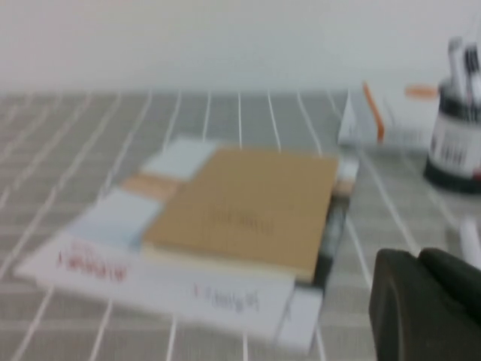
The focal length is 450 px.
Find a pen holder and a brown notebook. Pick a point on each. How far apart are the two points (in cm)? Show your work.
Pen holder: pixel (453, 165), depth: about 45.4 cm
Brown notebook: pixel (252, 207), depth: about 42.1 cm
Offset in the image plane: about 20.4 cm
Depth offset = 45.4 - 42.1 = 3.3 cm
Total distance = sqrt(offset in the image plane^2 + depth offset^2) = sqrt(20.4^2 + 3.3^2) = 20.7 cm
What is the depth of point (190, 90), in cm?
78.4
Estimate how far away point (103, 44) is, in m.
0.748
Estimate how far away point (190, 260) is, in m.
0.365
